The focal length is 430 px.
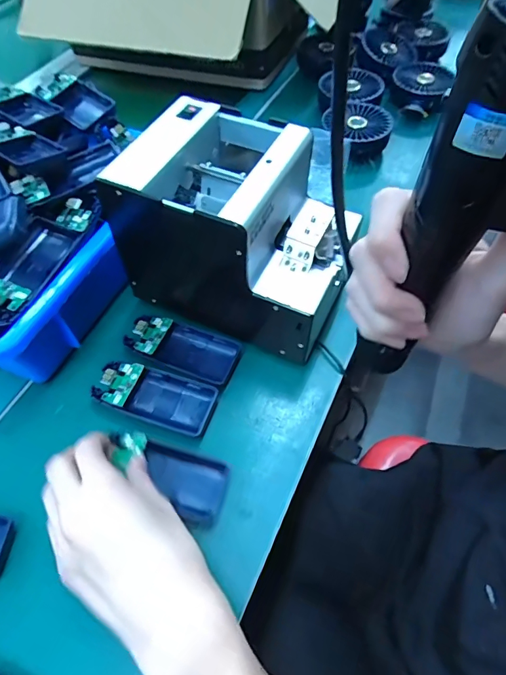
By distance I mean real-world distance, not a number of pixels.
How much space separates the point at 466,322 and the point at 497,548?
0.788 ft

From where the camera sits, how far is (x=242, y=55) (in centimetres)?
60.9

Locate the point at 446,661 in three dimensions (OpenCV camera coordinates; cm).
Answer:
(15.4, 25.9, 34.3)

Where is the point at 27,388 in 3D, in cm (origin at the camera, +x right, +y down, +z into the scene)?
(-20.5, 4.7, 39.1)

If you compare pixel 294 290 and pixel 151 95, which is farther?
pixel 151 95

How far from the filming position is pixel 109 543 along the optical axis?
23.5 cm

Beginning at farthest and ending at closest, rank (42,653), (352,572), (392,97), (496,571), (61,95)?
1. (392,97)
2. (61,95)
3. (352,572)
4. (496,571)
5. (42,653)

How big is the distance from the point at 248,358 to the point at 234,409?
0.172 feet

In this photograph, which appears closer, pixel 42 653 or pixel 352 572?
pixel 42 653

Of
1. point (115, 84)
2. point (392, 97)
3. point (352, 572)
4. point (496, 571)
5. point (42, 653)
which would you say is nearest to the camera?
point (42, 653)

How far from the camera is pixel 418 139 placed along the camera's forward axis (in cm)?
57.6

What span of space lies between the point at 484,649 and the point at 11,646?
0.34 meters

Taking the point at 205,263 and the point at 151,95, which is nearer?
the point at 205,263

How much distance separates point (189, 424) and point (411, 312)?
20.2cm

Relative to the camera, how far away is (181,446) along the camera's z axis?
33.6 centimetres

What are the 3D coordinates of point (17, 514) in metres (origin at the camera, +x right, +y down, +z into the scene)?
(-0.176, 0.133, 0.322)

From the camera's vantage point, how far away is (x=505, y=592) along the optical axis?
0.35 metres

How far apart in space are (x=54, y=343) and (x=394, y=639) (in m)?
0.39

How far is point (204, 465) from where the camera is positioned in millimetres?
329

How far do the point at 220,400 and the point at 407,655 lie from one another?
0.27m

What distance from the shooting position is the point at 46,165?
398 millimetres

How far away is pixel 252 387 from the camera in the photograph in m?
0.38

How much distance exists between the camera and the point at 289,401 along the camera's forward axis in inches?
14.67
